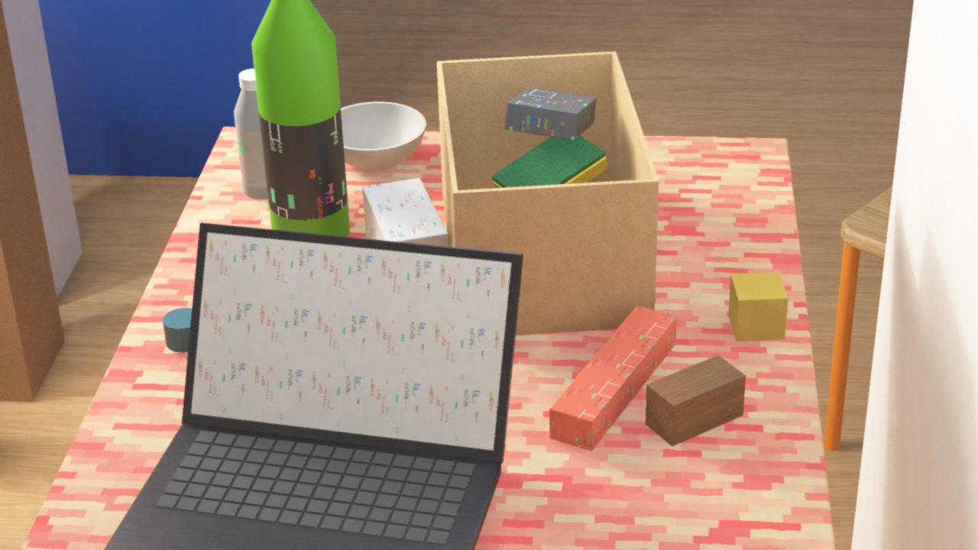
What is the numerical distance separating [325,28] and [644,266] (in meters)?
0.419

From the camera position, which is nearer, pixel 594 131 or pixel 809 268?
pixel 594 131

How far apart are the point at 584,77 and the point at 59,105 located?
90.59 inches

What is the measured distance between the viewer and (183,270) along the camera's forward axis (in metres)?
1.880

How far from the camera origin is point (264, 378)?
1609 mm

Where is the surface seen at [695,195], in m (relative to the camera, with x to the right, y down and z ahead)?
(0.238, -0.092, 1.994)

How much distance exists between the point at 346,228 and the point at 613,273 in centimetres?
35.1

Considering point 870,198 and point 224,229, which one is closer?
point 224,229

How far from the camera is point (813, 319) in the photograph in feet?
11.367

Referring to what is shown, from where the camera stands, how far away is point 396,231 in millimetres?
1781

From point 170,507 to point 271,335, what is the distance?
0.189 meters

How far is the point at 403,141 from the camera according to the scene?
6.895 ft

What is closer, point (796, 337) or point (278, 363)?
point (278, 363)

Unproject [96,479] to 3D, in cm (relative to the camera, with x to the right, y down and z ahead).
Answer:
(-35.8, 18.6, 157.6)

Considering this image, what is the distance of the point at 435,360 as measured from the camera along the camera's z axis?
1.576 meters

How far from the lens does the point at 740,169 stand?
6.699 feet

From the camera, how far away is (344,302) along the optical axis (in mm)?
1593
